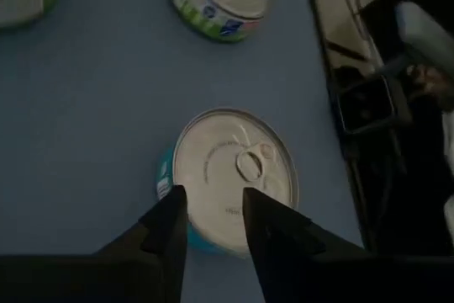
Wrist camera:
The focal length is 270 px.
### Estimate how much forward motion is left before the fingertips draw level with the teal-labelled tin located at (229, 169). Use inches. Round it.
Around 2in

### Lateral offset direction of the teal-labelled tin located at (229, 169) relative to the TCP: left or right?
Right

